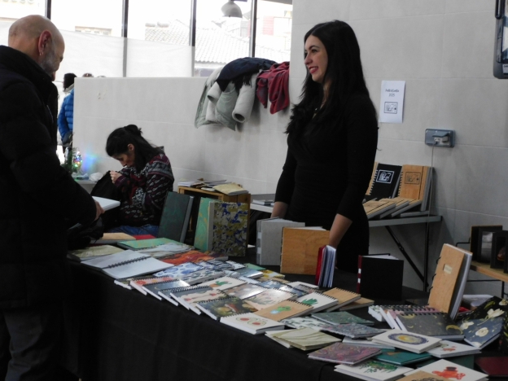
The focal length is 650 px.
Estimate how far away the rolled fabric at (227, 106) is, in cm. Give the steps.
Opposite edges: (230, 82), (228, 128)
Physical span ~ 32.1 cm
Span in pixels = sqrt((230 - 228)**2 + (128 - 82)**2) = 46 px
Distance = focal length * physical span / span in pixels = 650 * 32.1 / 46 = 453.6 cm
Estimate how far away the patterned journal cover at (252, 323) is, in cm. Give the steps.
Opposite edges: (219, 320), (284, 327)
Physical span ~ 16.4 cm
Span in pixels = sqrt((284 - 219)**2 + (327 - 320)**2) = 65 px
Distance = focal length * physical span / span in pixels = 650 * 16.4 / 65 = 164.0 cm
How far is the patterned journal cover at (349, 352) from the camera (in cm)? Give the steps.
Opposite edges: (308, 356), (380, 349)
Physical span ~ 16.1 cm
Span in pixels = sqrt((380 - 308)**2 + (356 - 349)**2) = 72 px
Distance = focal length * physical span / span in pixels = 650 * 16.1 / 72 = 145.3 cm
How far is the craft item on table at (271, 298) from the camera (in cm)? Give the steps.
Opposite edges: (244, 300), (293, 294)
Physical span ~ 13.9 cm
Span in pixels = sqrt((293 - 244)**2 + (300 - 294)**2) = 49 px
Distance = focal length * physical span / span in pixels = 650 * 13.9 / 49 = 184.4 cm
